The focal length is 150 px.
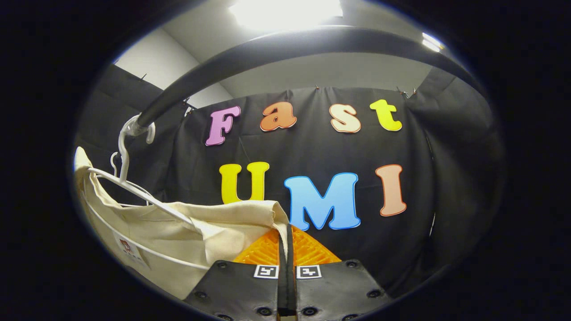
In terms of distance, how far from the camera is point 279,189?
0.679 m

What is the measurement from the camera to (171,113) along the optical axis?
2.883 ft

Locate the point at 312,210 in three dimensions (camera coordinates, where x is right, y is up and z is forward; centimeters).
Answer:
(12.1, -24.6, 62.4)

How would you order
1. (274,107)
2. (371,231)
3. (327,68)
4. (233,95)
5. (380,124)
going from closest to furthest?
(371,231) < (380,124) < (274,107) < (327,68) < (233,95)

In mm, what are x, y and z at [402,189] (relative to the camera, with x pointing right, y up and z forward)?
(594, -147, 541)

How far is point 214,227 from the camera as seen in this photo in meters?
0.142

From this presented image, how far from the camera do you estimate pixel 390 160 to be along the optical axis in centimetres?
60.4

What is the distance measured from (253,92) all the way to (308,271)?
2.570 m

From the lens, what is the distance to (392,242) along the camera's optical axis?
47.9 cm

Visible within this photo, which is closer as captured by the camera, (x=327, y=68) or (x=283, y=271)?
(x=283, y=271)

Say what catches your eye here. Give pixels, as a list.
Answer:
- small label (127, 249)
- clothes (178, 227)
- black rail (290, 42)
- white hanger (129, 187)

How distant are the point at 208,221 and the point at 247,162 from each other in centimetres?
62.5

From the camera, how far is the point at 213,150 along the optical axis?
83.1cm

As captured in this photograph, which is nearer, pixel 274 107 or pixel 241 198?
pixel 241 198

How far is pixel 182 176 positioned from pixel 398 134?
1.379 m

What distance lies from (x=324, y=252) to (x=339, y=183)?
1.948ft

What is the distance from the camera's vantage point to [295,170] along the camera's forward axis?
2.295 feet

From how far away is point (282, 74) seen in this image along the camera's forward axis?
176.3 cm
